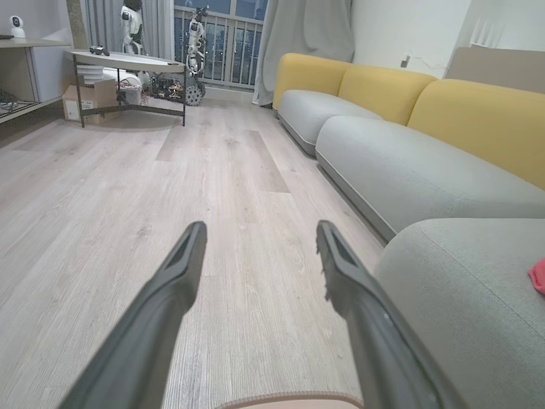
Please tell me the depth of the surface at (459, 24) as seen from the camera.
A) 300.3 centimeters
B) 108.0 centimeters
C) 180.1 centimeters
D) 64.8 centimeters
C)
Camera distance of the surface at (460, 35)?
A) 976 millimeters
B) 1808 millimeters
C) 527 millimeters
B)
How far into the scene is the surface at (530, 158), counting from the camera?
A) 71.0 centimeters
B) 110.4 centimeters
B)
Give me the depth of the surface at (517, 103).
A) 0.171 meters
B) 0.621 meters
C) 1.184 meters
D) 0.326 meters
C)
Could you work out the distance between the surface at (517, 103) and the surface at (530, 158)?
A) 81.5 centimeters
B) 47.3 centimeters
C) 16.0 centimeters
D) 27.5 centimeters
D)
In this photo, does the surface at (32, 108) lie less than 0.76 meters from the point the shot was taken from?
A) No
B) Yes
A)
